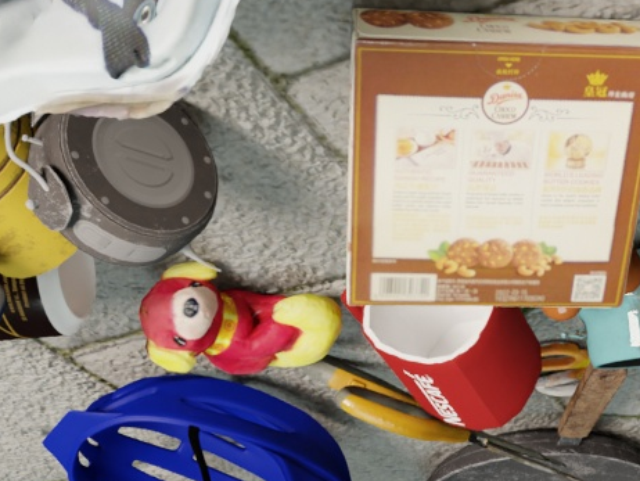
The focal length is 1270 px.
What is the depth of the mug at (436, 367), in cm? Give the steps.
Edge pixels: (366, 340), (538, 341)
Real size ≈ 10.7 cm
Size in the image = √((538 − 366)² + (341 − 340)²) = 172 px
Distance from the camera = focal length × real size / size in the image = 1270 × 10.7 / 172 = 79.0 cm
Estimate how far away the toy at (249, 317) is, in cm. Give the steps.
Edge pixels: (139, 314), (341, 323)
Real size ≈ 12.8 cm
Size in the image = √((341 − 139)² + (323 − 314)²) = 202 px
Distance from the camera = focal length × real size / size in the image = 1270 × 12.8 / 202 = 80.5 cm
